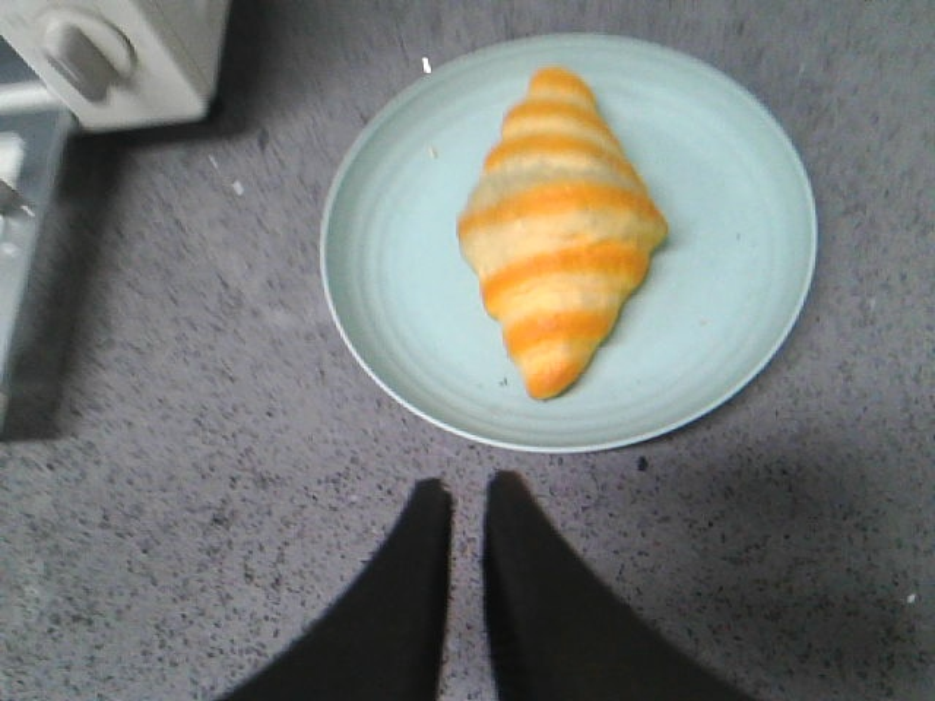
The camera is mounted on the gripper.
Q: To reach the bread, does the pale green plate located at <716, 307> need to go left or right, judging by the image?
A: left
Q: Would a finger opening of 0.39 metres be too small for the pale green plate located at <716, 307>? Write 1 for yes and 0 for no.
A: 0
